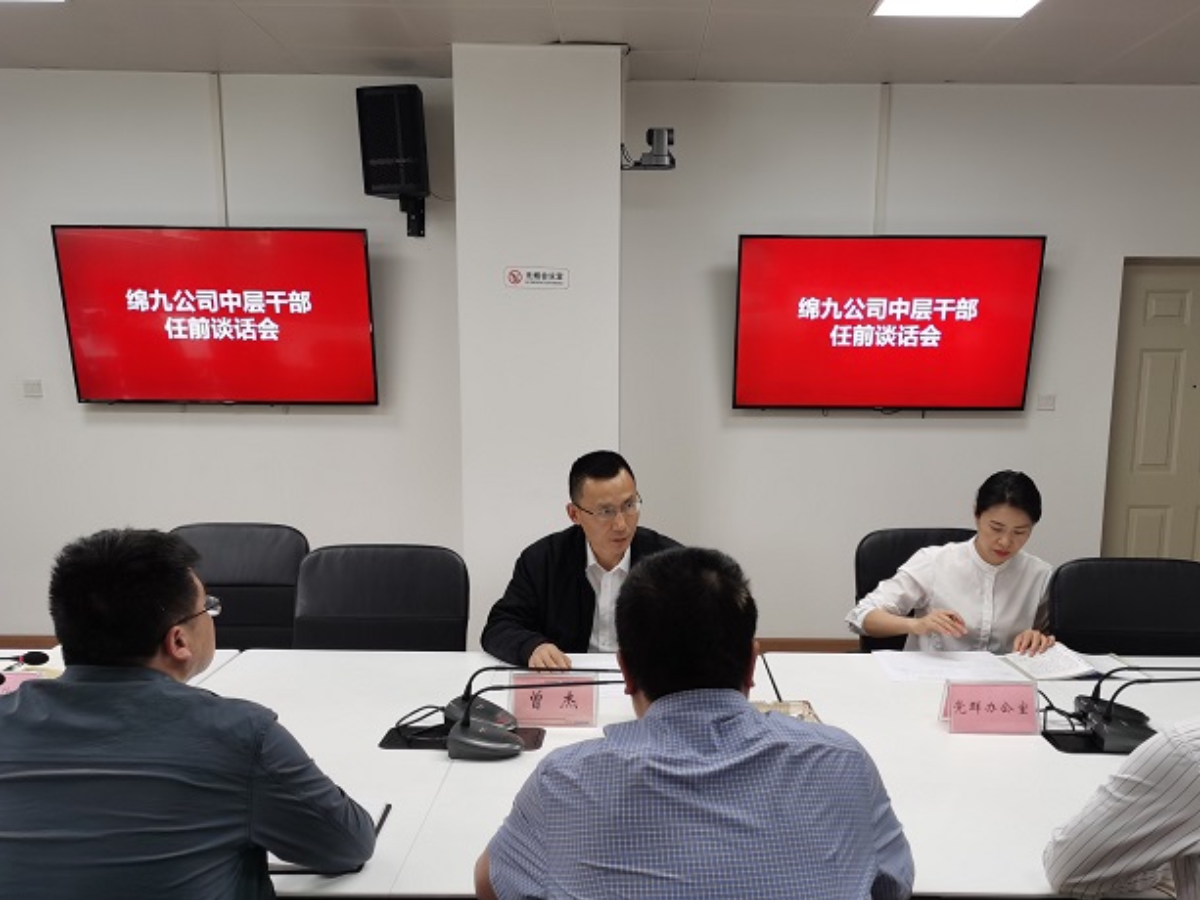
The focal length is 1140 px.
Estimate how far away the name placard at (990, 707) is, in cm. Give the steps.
Edges: (942, 707), (1038, 707)
Real size ≈ 20.7 cm
Apparent size = 1038 − 942 = 96 px
Distance = focal length × real size ÷ apparent size = 1140 × 20.7 ÷ 96 = 245.8 cm
